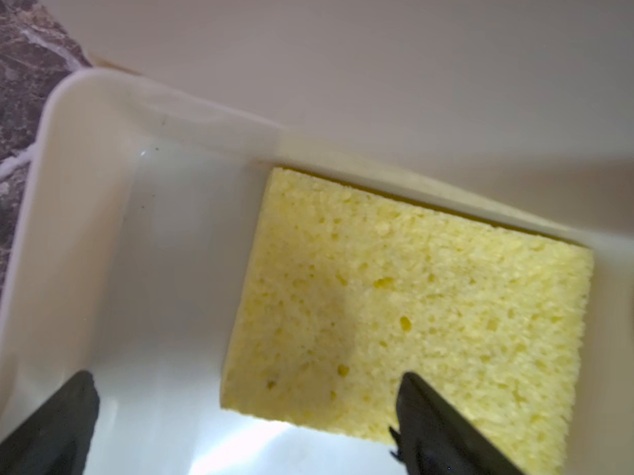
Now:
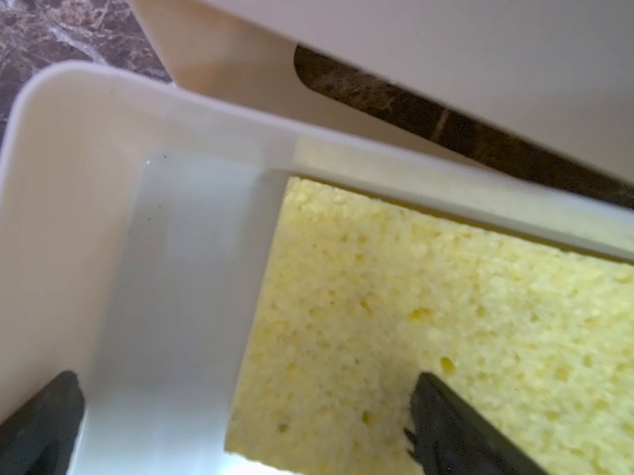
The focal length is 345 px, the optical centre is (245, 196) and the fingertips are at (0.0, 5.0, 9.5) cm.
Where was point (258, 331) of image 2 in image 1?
[249, 302]
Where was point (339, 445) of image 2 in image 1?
[319, 395]
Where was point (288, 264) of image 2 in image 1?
[273, 243]
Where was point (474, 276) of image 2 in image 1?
[426, 248]
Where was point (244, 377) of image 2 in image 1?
[236, 342]
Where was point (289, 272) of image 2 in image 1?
[274, 250]
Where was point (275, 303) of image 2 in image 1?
[263, 277]
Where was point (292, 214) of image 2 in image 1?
[276, 200]
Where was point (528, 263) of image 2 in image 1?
[467, 237]
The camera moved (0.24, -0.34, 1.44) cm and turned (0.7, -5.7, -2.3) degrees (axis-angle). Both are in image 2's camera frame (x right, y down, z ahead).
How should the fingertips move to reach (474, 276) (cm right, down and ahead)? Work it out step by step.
Match in image 1: (426, 248)
Lens distortion: small, but non-square pixels can throw off triangulation
Estimated depth ≈ 9.5 cm
Right of the camera = (x − centre x) × depth ÷ focal length = (474 − 245) × 9.5 ÷ 345 = 6.3 cm
Down from the camera = (y − centre y) × depth ÷ focal length = (276 − 196) × 9.5 ÷ 345 = 2.2 cm
Offset = (right, down, depth) − fingertips = (6.3, 2.2, 9.5) − (0.0, 5.0, 9.5) = (6.3, -2.8, 0.0) cm
Would the fingertips close on that exact spot? no
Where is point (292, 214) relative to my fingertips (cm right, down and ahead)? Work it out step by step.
Match in image 1: (276, 200)
Lens distortion: small, but non-square pixels can throw off triangulation
Estimated depth ≈ 9.8 cm
Right of the camera = (x − centre x) × depth ÷ focal length = (292 − 245) × 9.8 ÷ 345 = 1.3 cm
Down from the camera = (y − centre y) × depth ÷ focal length = (214 − 196) × 9.8 ÷ 345 = 0.5 cm
Offset = (right, down, depth) − fingertips = (1.3, 0.5, 9.8) − (0.0, 5.0, 9.5) = (1.3, -4.5, 0.3) cm
Would the fingertips close on that exact spot? no
